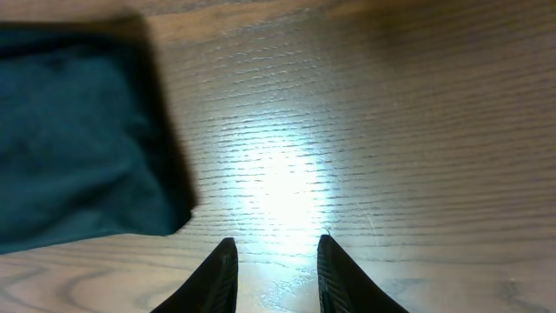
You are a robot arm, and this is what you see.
The distance from the fingertips to the dark fabric located at (93, 182) is seven inches.
